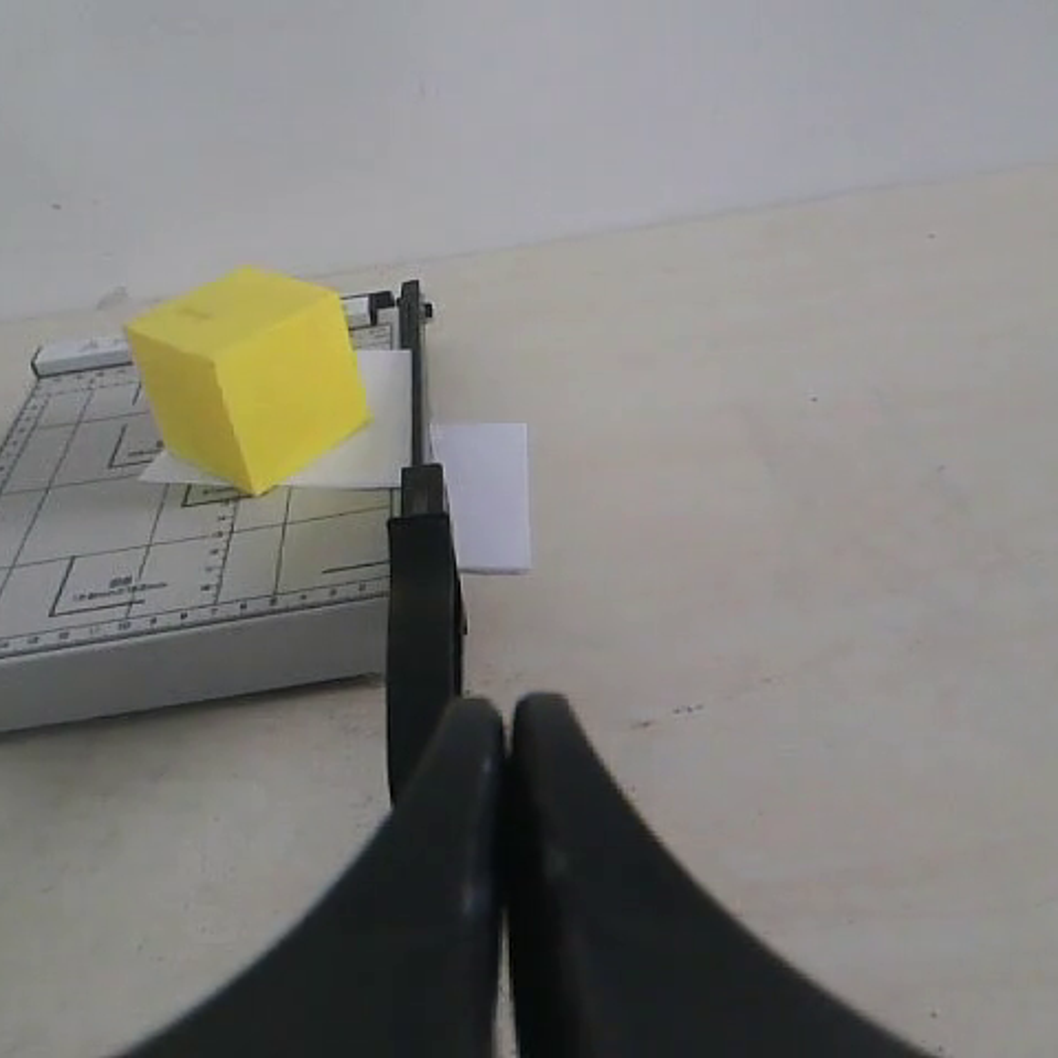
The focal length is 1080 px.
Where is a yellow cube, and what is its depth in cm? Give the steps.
Location: (247, 364)
Endpoints: (155, 414), (350, 345)
Size in pixels = √((350 - 155)² + (414 - 345)²) = 207 px
True size ≈ 8.2 cm
Depth = focal length × true size / size in pixels = 1080 × 8.2 / 207 = 42.8 cm
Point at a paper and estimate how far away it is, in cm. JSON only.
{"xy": [371, 461], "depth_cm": 42.2}
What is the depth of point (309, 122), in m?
0.610
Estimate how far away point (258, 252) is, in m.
0.655
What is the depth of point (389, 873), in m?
0.081
